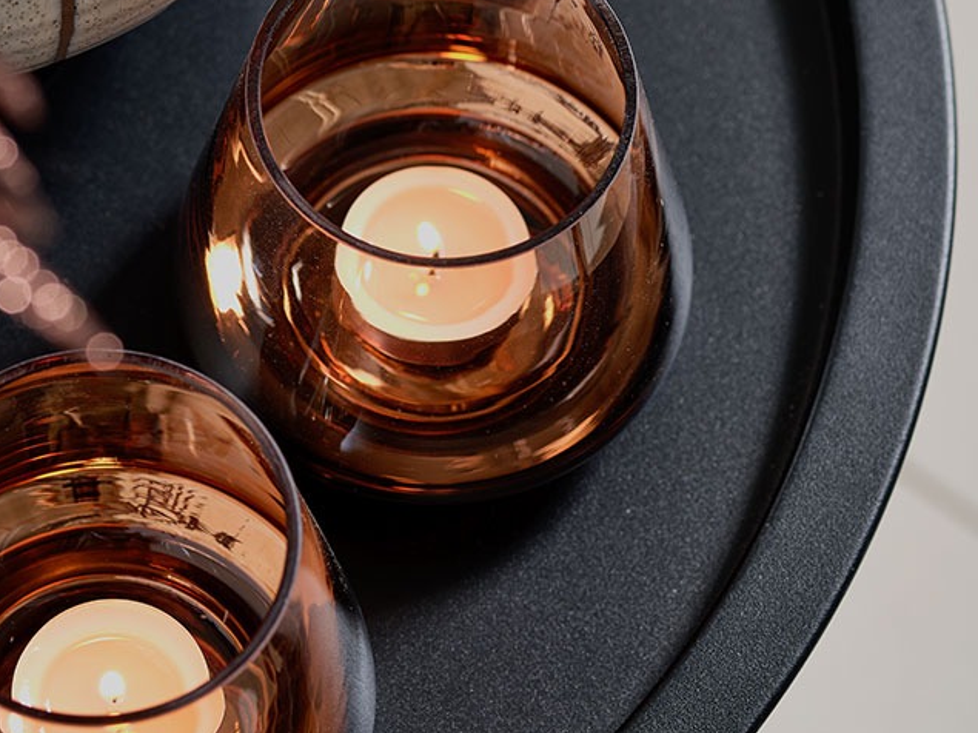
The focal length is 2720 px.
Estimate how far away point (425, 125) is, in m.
0.536
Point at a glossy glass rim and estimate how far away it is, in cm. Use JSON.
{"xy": [94, 364], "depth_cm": 45.6}
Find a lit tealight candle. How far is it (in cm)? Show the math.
Pixel: (113, 682)
Endpoints: (13, 698), (222, 695)
Span in pixels = sqrt((222 - 13)^2 + (698 - 695)^2) = 209 px
Physical span ≈ 3.8 cm
Depth = focal length * physical span / span in pixels = 2720 * 3.8 / 209 = 49.5 cm
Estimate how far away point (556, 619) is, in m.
0.512
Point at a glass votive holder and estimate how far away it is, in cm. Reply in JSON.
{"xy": [439, 216], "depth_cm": 53.1}
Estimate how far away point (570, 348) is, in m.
0.491
